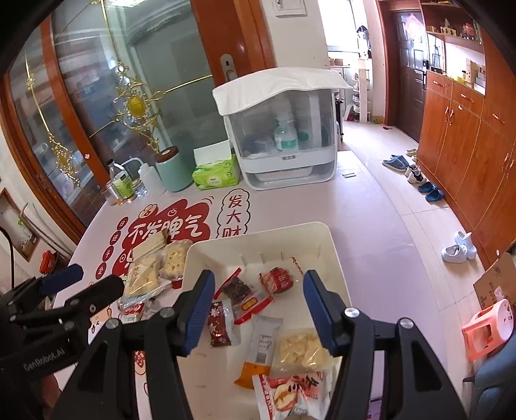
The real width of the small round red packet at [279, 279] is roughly 5.2 centimeters.
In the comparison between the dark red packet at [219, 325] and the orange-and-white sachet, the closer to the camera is the orange-and-white sachet.
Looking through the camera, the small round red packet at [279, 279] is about 31.9 centimeters away.
